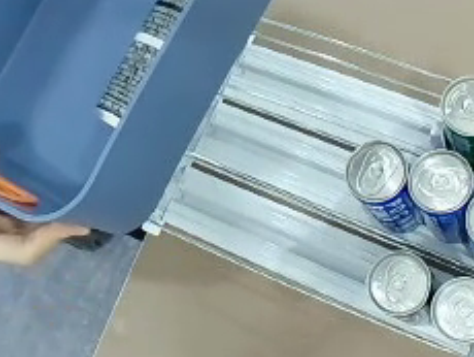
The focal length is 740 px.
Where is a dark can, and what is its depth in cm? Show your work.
Location: (378, 166)
Edges: (358, 195), (407, 182)
Size in the image = √((407 - 358)² + (195 - 182)²) = 51 px
Physical size ≈ 4.1 cm
Depth = focal length · physical size / size in the image = 740 · 4.1 / 51 = 59.5 cm
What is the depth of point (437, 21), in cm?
75.6
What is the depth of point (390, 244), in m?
0.71
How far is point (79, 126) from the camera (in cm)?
57.5
